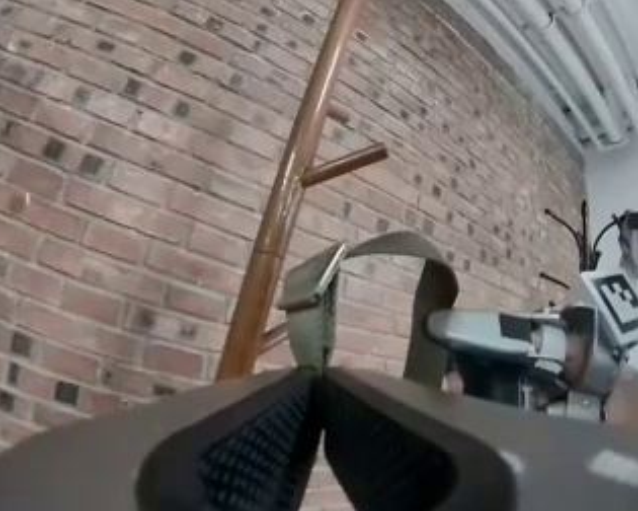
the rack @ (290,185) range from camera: 29 cm
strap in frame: Yes
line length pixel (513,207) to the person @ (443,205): Not in view
